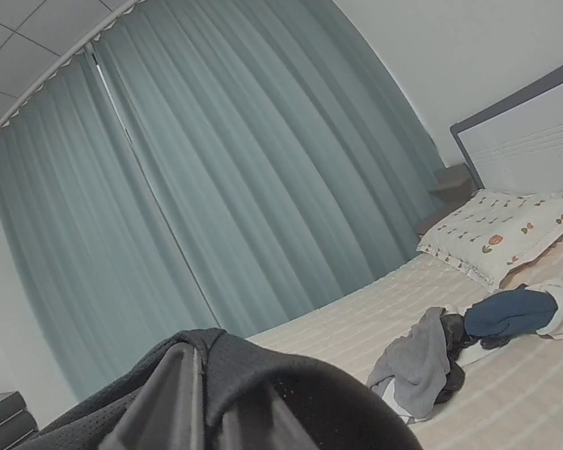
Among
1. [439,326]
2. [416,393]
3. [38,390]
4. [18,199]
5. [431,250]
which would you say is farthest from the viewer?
[18,199]

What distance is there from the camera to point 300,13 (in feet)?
5.546

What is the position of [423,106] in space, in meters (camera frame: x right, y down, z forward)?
(0.842, -0.645, 1.595)

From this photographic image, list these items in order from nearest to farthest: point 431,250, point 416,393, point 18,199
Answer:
point 416,393, point 431,250, point 18,199

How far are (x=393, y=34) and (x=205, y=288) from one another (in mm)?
1848

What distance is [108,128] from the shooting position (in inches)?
71.33

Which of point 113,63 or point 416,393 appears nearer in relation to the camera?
point 416,393

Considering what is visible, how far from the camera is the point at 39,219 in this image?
1894 millimetres

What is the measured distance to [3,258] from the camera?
1.826m

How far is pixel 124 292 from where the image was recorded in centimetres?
189.0

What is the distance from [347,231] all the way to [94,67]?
2219 millimetres

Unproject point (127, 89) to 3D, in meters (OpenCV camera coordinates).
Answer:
(-1.079, -0.988, 1.782)

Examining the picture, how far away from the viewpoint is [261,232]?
1806 mm

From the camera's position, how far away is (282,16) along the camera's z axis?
1698mm

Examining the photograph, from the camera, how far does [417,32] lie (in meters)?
1.202

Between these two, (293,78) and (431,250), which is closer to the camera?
(431,250)

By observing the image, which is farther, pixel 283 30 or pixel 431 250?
pixel 283 30

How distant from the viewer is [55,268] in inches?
75.22

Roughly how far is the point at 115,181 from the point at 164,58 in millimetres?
968

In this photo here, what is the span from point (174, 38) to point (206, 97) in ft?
1.803

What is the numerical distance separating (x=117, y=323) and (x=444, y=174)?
7.860 feet

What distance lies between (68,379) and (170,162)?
2119mm

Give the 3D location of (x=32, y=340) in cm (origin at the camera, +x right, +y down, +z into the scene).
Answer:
(-202.0, 107.2, 183.9)
